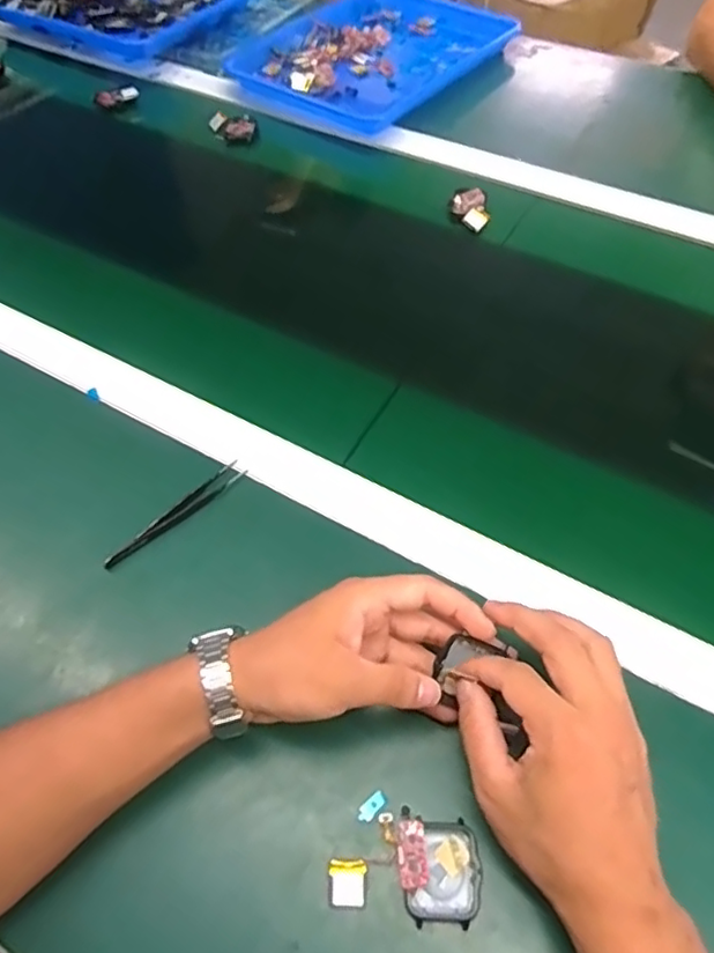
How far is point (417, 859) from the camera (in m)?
0.35
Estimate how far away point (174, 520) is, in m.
0.48
